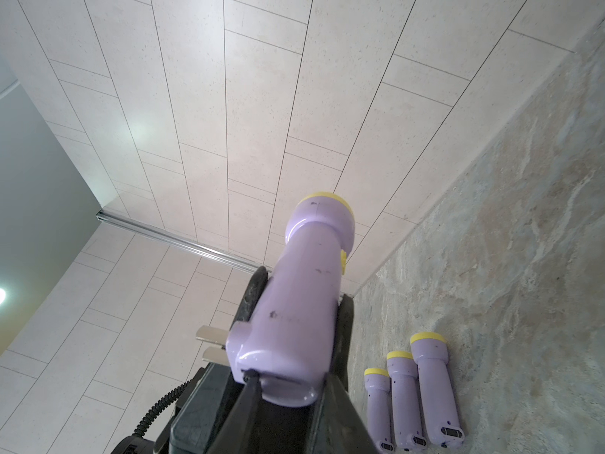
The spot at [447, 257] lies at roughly 44.1 cm from the camera.
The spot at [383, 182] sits 53.4 cm from the camera.
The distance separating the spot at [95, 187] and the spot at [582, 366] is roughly 107.7 cm.
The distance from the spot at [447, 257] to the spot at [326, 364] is 41.9 cm.
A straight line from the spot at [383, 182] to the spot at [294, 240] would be 43.0 cm long.
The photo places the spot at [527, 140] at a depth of 35.8 cm.
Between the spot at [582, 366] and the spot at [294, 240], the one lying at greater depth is the spot at [582, 366].
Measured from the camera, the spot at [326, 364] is 9.5 cm away.
